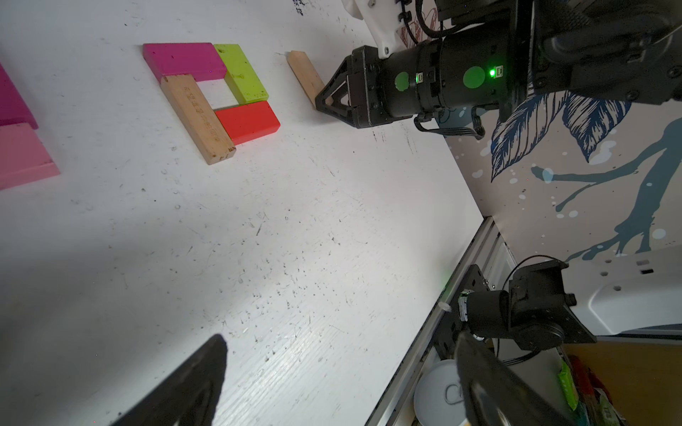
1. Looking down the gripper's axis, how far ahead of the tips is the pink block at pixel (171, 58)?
7.1 inches
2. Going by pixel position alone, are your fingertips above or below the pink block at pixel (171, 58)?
Below
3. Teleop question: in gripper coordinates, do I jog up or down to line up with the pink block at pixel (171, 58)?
Up
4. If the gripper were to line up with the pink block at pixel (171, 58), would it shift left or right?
Left
